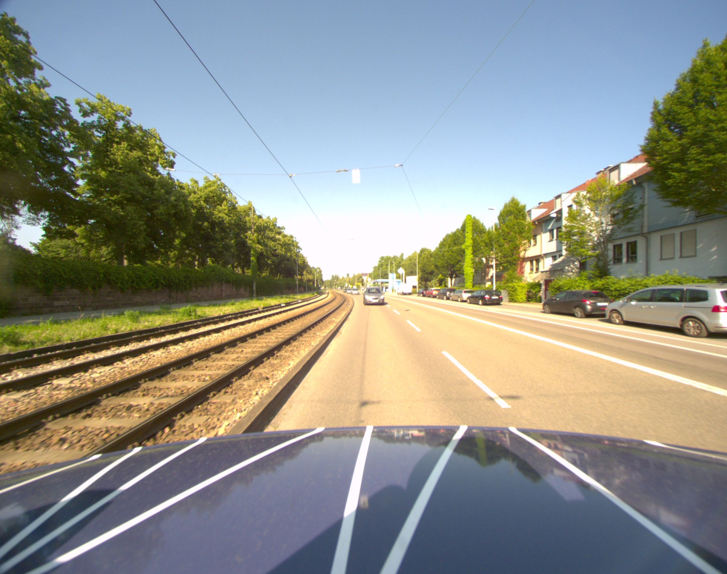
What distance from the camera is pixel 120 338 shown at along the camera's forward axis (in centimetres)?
874

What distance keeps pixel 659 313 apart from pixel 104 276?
87.5ft

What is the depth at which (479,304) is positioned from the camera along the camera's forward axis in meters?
25.9

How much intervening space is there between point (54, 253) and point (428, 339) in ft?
204

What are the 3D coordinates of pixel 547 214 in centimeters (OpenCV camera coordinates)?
(2046, -805, 3029)

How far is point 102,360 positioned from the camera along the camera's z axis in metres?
6.75

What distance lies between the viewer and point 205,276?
2659cm

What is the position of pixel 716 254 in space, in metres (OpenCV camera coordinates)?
(18.72, -1.73, 14.24)

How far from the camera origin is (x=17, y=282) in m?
12.5

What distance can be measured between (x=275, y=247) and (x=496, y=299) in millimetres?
44050

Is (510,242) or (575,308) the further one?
(510,242)

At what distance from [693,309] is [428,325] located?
872 cm

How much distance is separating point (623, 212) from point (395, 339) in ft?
61.8

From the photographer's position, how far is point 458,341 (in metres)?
8.39

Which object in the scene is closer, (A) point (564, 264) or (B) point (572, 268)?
(B) point (572, 268)

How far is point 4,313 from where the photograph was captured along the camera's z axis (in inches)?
474

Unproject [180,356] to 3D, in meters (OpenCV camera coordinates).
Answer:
(-4.54, 1.73, 7.04)

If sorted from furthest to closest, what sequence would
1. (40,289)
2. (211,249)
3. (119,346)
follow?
(211,249)
(40,289)
(119,346)

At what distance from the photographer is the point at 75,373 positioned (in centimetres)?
516

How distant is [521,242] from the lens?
92.0 ft

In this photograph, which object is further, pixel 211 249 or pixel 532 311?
pixel 211 249

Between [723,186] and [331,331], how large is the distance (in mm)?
16198

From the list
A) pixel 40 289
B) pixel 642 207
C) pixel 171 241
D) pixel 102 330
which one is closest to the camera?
pixel 102 330
